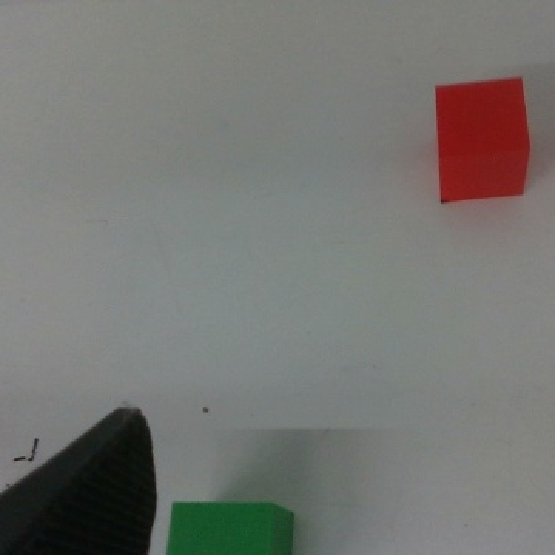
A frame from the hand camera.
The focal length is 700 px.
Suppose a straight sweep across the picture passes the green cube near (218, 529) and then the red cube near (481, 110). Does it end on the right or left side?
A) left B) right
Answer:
B
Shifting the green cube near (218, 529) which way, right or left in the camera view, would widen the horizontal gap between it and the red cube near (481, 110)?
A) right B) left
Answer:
B
